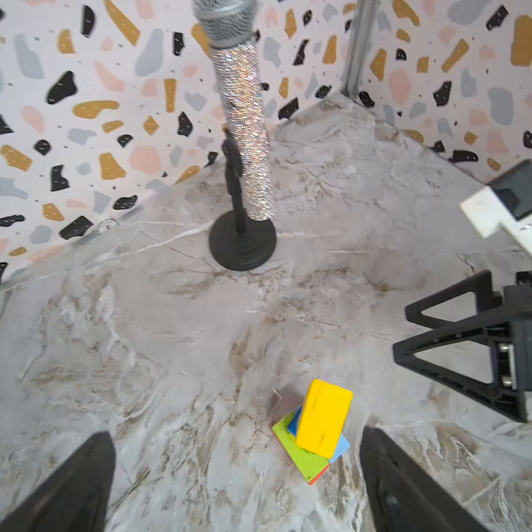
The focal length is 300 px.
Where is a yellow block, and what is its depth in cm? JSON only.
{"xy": [329, 400], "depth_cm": 23.3}
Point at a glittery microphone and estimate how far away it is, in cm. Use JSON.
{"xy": [225, 17], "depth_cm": 22.6}
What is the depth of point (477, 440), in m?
0.348
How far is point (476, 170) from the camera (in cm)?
58.1
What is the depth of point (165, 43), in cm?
44.6
